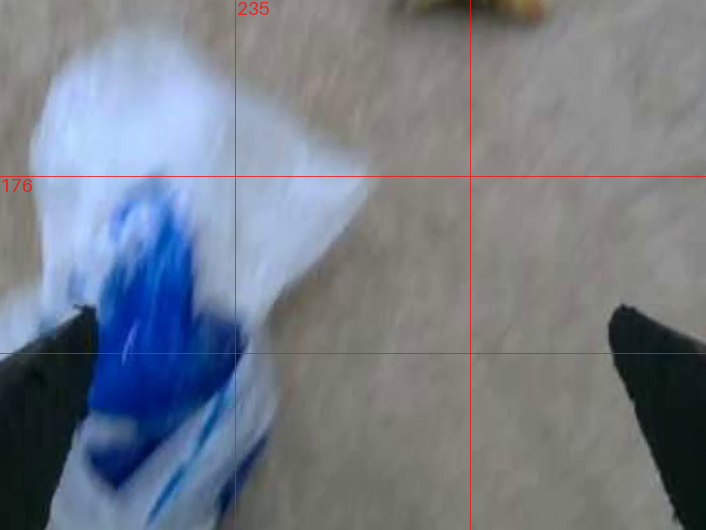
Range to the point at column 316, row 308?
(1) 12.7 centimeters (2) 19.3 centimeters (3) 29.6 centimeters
2
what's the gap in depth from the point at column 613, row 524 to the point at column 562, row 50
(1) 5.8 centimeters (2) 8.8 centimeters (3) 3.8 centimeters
2
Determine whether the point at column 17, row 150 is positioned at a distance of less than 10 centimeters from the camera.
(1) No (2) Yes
1
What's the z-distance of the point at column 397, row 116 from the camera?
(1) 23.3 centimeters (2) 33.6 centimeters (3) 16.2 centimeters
1
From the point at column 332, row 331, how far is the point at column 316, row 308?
0.8 centimeters
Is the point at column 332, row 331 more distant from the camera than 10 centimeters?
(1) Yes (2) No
1
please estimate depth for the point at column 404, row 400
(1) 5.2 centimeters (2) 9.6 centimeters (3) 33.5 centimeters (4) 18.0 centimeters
4
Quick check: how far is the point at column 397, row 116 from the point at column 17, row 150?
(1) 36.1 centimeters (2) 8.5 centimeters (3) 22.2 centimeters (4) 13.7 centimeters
4
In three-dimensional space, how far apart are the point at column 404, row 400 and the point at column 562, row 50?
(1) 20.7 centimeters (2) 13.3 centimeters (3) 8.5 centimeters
2
